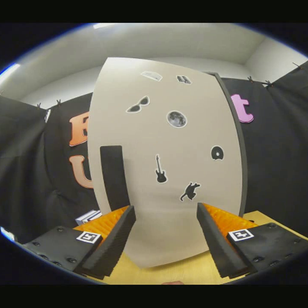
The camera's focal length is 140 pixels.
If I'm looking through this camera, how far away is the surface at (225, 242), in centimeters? Approx. 6.8 centimeters.
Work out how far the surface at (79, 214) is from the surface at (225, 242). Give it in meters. Approx. 1.013 meters.
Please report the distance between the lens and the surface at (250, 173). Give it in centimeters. Approx. 74.8 centimeters.
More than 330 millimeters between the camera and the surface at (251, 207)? Yes.
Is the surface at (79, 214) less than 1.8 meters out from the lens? Yes.
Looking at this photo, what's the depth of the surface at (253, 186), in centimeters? Approx. 73.9 centimeters.
